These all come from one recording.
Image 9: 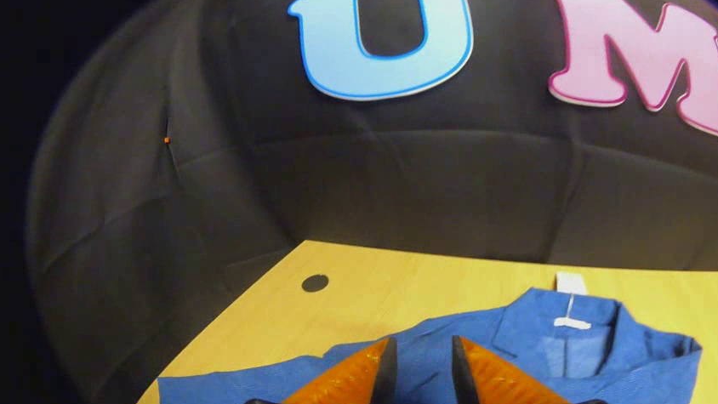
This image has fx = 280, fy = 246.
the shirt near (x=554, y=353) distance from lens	20.4 cm.
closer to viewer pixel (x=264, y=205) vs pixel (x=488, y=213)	Pixel (x=488, y=213).
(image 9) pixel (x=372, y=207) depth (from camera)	50.4 cm.
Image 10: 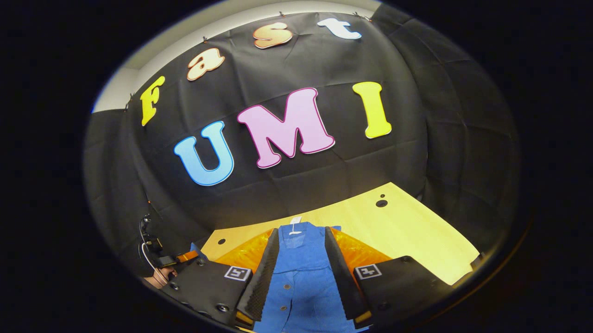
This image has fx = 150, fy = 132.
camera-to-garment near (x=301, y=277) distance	33.1 cm.
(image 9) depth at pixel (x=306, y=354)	30.1 cm.
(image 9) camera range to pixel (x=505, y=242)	41.3 cm.
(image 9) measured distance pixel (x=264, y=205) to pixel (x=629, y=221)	72.7 cm.
